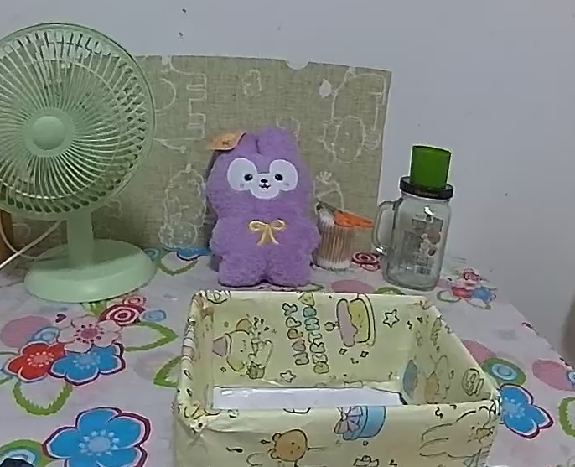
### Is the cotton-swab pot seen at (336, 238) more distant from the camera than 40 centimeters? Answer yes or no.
Yes

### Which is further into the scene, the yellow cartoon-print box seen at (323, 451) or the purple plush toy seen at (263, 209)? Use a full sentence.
Of the yellow cartoon-print box seen at (323, 451) and the purple plush toy seen at (263, 209), the camera is farther from the purple plush toy.

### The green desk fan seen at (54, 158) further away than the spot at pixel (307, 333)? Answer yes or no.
Yes

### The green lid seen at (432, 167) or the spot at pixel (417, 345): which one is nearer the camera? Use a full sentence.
Between the spot at pixel (417, 345) and the green lid seen at (432, 167), the nearer to the camera turns out to be the spot at pixel (417, 345).

